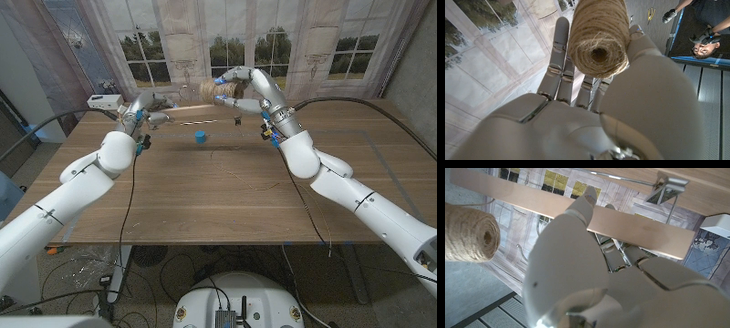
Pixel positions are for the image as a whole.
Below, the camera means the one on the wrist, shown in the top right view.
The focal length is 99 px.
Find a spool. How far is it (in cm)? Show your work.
Pixel: (598, 36)
Edges: (569, 39), (629, 39)
Apparent size = 629 - 569 = 60 px
Real size ≈ 5.4 cm
Distance = focal length * real size / apparent size = 99 * 5.4 / 60 = 8.9 cm
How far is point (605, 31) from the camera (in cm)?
8.0
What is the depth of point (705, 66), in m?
1.45
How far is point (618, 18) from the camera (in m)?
0.08
